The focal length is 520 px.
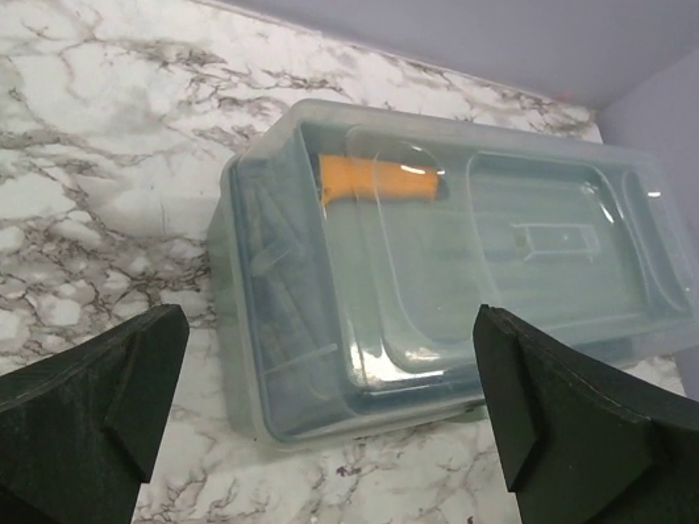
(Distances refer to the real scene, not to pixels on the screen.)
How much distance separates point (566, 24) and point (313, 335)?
618 mm

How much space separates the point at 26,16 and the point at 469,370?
0.483m

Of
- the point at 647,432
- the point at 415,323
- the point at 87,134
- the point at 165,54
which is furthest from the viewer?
the point at 165,54

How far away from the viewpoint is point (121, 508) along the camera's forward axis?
112mm

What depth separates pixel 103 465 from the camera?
0.104 m

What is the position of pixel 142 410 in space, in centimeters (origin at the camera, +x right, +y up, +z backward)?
(-4.9, -3.5, -12.2)

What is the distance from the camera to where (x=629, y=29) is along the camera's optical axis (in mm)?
713

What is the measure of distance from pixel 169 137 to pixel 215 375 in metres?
0.227

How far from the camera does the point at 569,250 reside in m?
0.396

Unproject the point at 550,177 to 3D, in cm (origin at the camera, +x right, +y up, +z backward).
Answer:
(16.6, 7.0, -42.1)

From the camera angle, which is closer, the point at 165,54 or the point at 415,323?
the point at 415,323

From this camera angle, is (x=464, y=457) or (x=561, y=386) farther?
(x=464, y=457)

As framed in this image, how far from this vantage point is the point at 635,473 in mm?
69

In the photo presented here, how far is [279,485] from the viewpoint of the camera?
432 mm

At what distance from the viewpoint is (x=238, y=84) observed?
0.546 m

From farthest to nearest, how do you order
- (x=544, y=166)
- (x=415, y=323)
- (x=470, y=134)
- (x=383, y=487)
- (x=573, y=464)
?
(x=383, y=487)
(x=544, y=166)
(x=470, y=134)
(x=415, y=323)
(x=573, y=464)

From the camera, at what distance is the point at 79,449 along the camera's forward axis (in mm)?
95

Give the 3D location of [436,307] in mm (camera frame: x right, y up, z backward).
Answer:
(54, -28, -321)

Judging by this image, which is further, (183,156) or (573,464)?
(183,156)

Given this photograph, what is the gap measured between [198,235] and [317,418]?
0.237m

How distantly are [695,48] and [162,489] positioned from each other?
36.37 inches

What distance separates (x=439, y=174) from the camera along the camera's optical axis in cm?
37.1

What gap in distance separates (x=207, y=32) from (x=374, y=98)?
0.211m
